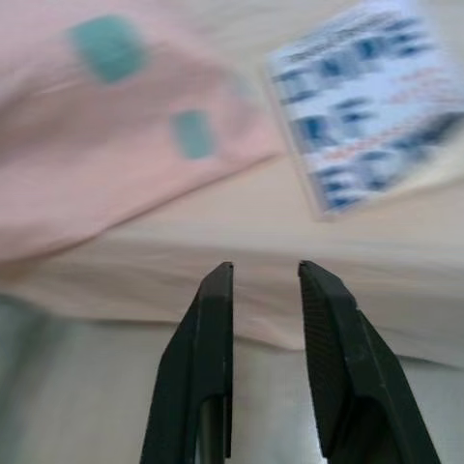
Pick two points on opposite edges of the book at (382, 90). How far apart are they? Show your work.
Physical size: about 15.3 cm
Opposite edges: (295, 141), (446, 54)
Size in pixels = sqrt((446 - 295)^2 + (141 - 54)^2) = 174 px
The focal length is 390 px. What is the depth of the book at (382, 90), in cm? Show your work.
Depth = focal length * physical size / size in pixels = 390 * 15.3 / 174 = 34.3 cm
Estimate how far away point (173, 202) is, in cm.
37.6
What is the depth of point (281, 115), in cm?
38.7
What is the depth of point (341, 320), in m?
0.080
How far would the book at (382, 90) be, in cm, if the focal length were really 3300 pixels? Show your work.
Depth = focal length * physical size / size in pixels = 3300 * 15.3 / 174 = 290.2 cm
